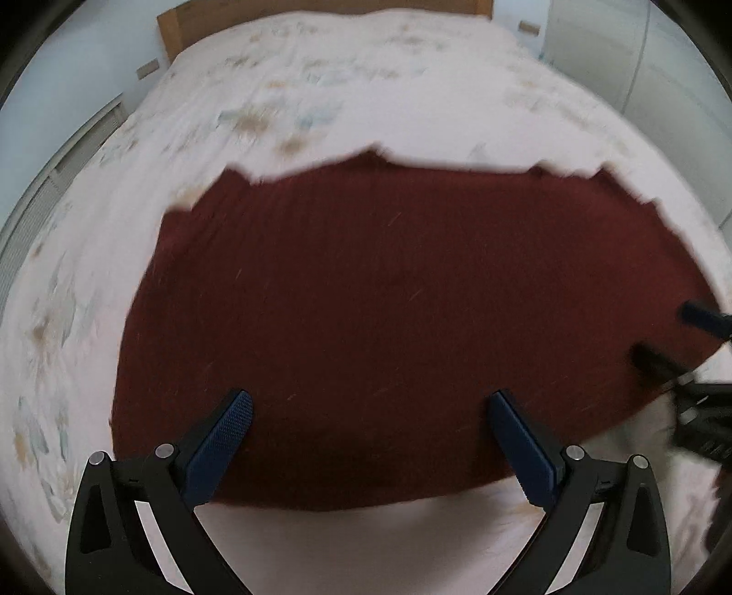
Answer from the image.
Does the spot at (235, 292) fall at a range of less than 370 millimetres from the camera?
Yep
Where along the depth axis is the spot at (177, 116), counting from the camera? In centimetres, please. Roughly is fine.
39
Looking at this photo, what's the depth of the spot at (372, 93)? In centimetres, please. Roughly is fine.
33
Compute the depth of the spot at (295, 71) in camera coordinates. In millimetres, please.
441
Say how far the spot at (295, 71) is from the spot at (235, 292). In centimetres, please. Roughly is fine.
58
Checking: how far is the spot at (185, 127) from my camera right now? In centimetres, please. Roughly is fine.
34
